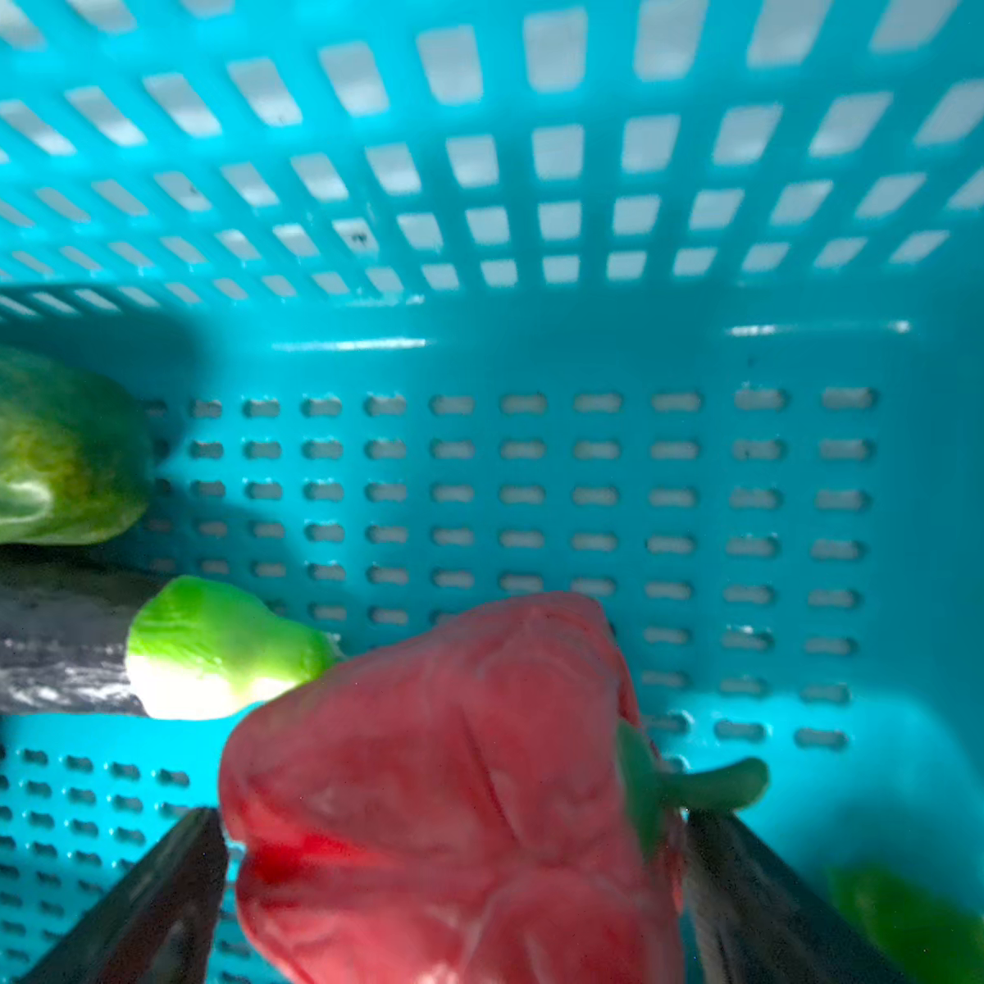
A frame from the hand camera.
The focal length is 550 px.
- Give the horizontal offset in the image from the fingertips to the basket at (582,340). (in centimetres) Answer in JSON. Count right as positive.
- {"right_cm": 2.9}
